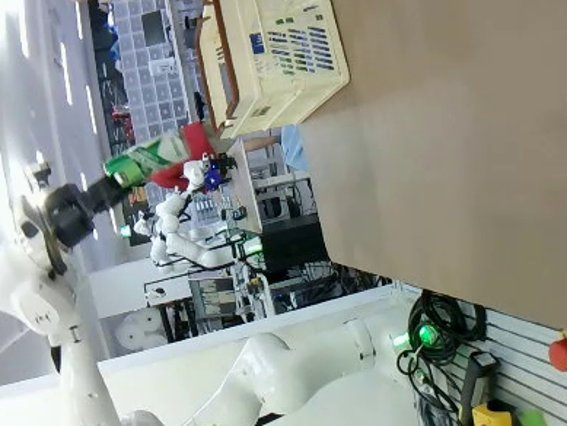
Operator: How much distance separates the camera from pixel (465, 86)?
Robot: 0.541 m
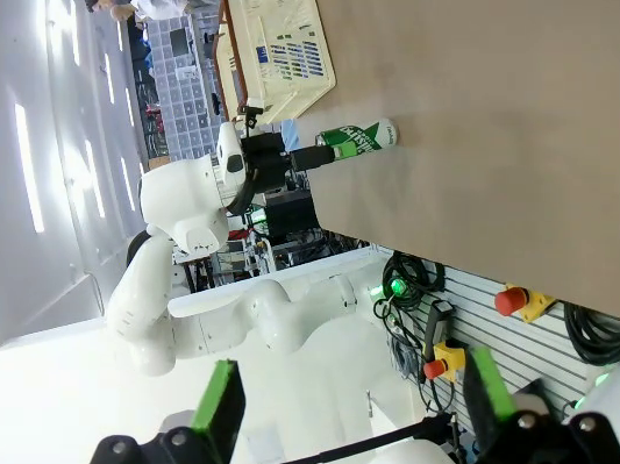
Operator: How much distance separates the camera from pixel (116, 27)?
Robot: 5.538 m
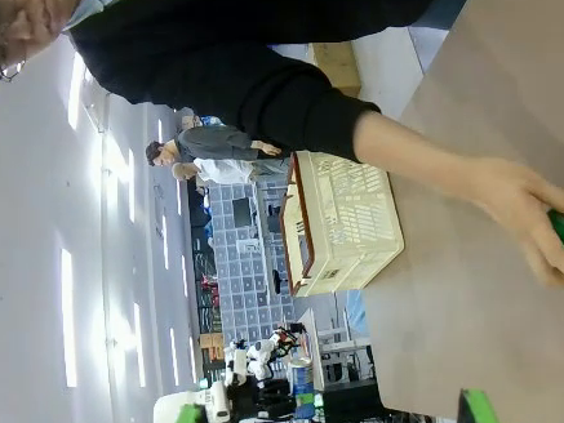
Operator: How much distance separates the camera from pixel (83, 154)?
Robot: 4.027 m
